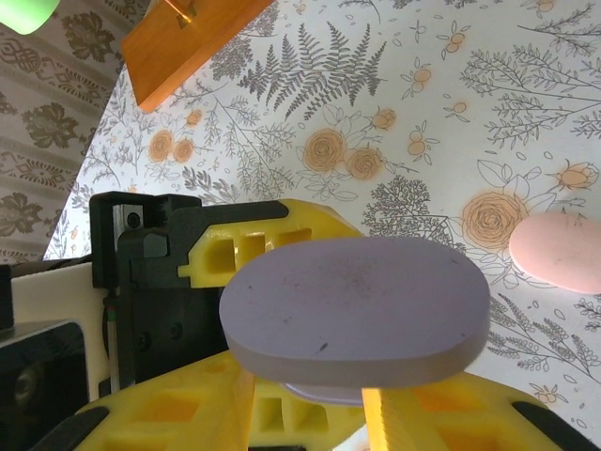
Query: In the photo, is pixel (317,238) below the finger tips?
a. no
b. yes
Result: a.
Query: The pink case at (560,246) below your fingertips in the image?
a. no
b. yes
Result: a.
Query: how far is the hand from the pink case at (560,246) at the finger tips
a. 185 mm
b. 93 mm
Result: a.
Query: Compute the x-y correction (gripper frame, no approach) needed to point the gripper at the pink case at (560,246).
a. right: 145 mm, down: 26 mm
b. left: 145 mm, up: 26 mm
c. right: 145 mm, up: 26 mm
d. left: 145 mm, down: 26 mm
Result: a.
